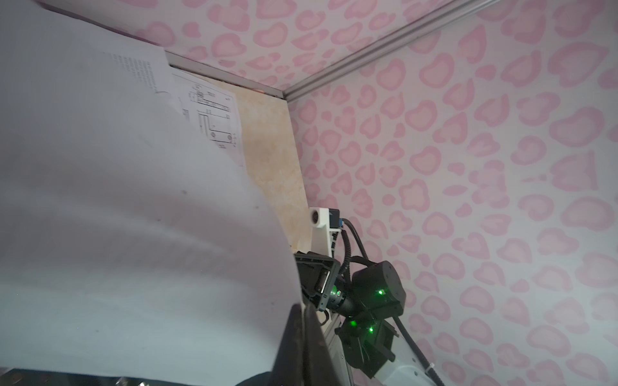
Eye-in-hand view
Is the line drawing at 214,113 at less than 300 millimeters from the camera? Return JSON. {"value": false}
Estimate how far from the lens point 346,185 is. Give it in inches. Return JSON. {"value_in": 27.4}
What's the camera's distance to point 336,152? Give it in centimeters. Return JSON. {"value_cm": 69.2}
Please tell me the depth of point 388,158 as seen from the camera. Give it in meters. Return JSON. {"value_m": 0.618}
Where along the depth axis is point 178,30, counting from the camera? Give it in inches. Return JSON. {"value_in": 14.4}
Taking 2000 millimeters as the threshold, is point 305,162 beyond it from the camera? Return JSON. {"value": false}
